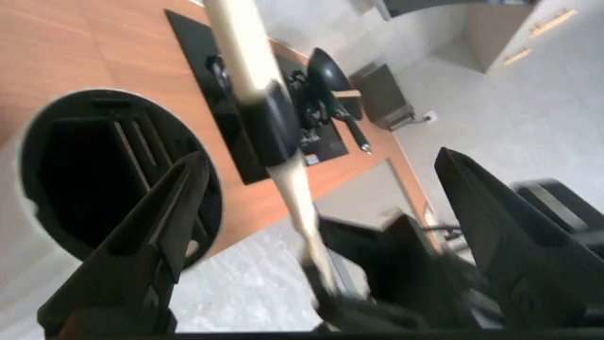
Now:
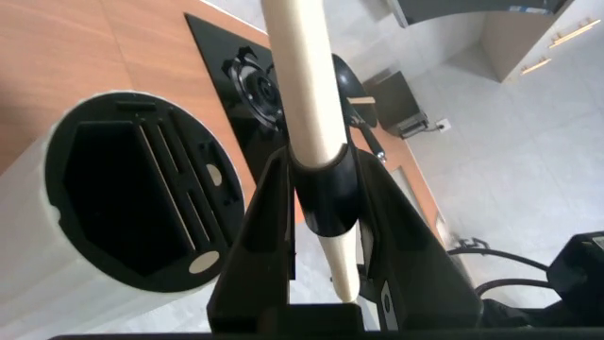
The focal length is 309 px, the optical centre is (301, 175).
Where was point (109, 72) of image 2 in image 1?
[88, 70]
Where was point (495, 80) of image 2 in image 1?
[479, 71]
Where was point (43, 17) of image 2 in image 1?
[18, 15]
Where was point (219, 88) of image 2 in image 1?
[202, 84]
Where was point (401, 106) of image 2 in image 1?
[388, 98]
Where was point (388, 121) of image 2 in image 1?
[375, 114]
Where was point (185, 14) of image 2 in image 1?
[165, 11]
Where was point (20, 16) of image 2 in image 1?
out of view
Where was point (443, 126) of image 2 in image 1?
[429, 117]
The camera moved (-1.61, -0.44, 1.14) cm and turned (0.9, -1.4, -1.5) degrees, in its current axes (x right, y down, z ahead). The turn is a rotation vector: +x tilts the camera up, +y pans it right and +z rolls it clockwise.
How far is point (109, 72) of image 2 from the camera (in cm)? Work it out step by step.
Match in image 1: (88, 70)
Lens distortion: small
Corrected for the turn = (88, 70) rotated by (-0.9, 1.4, 1.5) degrees = (103, 72)
Shift in x = 103 - 109 = -6 px, too small to triangulate
Estimated depth ~ 44.1 cm
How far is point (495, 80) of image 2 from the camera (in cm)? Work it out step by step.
Match in image 1: (479, 71)
Lens distortion: small
Corrected for the turn = (479, 71) rotated by (-0.9, 1.4, 1.5) degrees = (491, 80)
Shift in x = 491 - 495 = -4 px, too small to triangulate
Estimated depth ~ 162.2 cm
